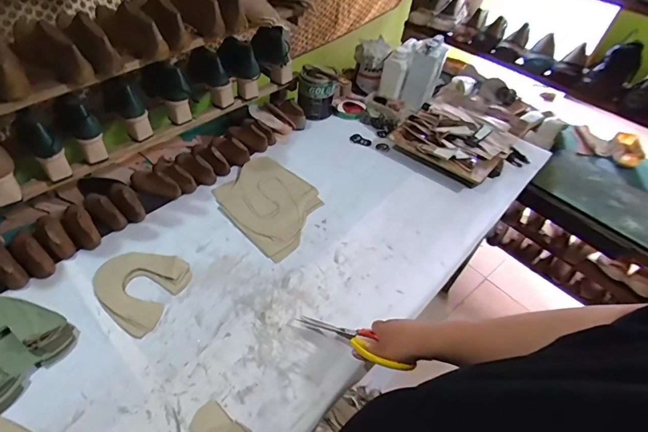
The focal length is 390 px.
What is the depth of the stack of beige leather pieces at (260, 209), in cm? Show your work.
Opposite edges: (222, 184), (291, 253)
Real size ≈ 23.4 cm
Size in the image = sqrt((291 - 222)^2 + (253 - 184)^2) = 98 px
Distance = focal length * real size / size in the image = 390 * 23.4 / 98 = 93.1 cm
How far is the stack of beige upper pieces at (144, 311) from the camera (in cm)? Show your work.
Opposite edges: (177, 256), (122, 328)
Real size ≈ 18.1 cm
Size in the image = sqrt((177 - 122)^2 + (328 - 256)^2) = 91 px
Distance = focal length * real size / size in the image = 390 * 18.1 / 91 = 77.6 cm
